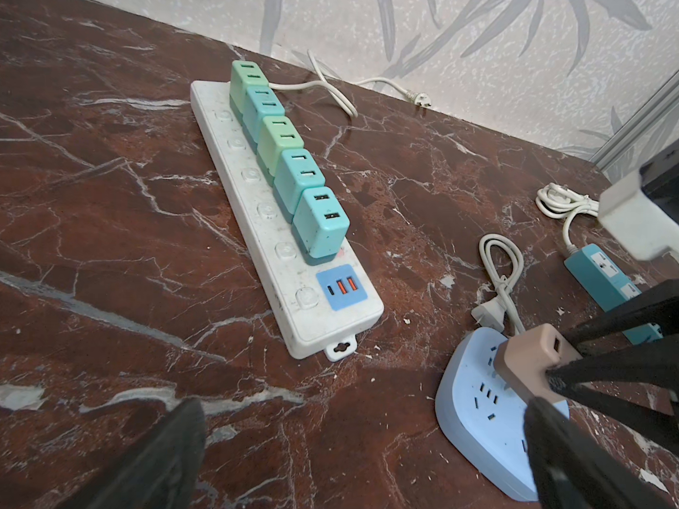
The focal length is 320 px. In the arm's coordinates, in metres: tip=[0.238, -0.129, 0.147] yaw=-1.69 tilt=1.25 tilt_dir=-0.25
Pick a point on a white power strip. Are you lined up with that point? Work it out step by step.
White power strip: pixel (316, 328)
Spot straight below the gripper: (270, 491)
Error right in the picture ≈ 0.010 m
Error up in the picture ≈ 0.085 m
Picture right, in the arm's axes = (cos(yaw), sin(yaw)) = (cos(-1.69), sin(-1.69)) = (-0.119, -0.993)
Picture up, in the arm's axes = (-sin(yaw), cos(yaw)) = (0.993, -0.119)
Move = error right × picture right + error up × picture up = 0.010 × (-0.119, -0.993) + 0.085 × (0.993, -0.119) = (0.083, -0.020) m
New position = tip + move = (0.238, -0.129) + (0.083, -0.020) = (0.321, -0.149) m
Length of the move = √(0.083² + (-0.020)²) = 0.085 m
Lined up (within 0.02 m)? 0.085 ≥ 0.02, so no
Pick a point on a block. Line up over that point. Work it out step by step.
Block: pixel (319, 220)
Spot straight below the gripper: (270, 491)
Error right in the picture ≈ -0.006 m (as if seen from straight overhead; perspective puts the point's pixel right of the landing spot)
Error up in the picture ≈ 0.139 m
Picture right, in the arm's axes = (cos(yaw), sin(yaw)) = (cos(-1.69), sin(-1.69)) = (-0.119, -0.993)
Picture up, in the arm's axes = (-sin(yaw), cos(yaw)) = (0.993, -0.119)
Move = error right × picture right + error up × picture up = -0.006 × (-0.119, -0.993) + 0.139 × (0.993, -0.119) = (0.139, -0.011) m
New position = tip + move = (0.238, -0.129) + (0.139, -0.011) = (0.377, -0.140) m
Length of the move = √(0.139² + (-0.011)²) = 0.139 m
Lined up before the move (within 0.02 m)? 0.139 ≥ 0.02, so no
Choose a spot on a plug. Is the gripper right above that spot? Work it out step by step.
Plug: pixel (488, 314)
Spot straight below the gripper: (270, 491)
Error right in the picture ≈ 0.185 m
Error up in the picture ≈ 0.137 m
Picture right, in the arm's axes = (cos(yaw), sin(yaw)) = (cos(-1.69), sin(-1.69)) = (-0.119, -0.993)
Picture up, in the arm's axes = (-sin(yaw), cos(yaw)) = (0.993, -0.119)
Move = error right × picture right + error up × picture up = 0.185 × (-0.119, -0.993) + 0.137 × (0.993, -0.119) = (0.114, -0.200) m
New position = tip + move = (0.238, -0.129) + (0.114, -0.200) = (0.352, -0.329) m
Length of the move = √(0.114² + (-0.200)²) = 0.230 m
Lined up (within 0.02 m)? 0.230 ≥ 0.02, so no
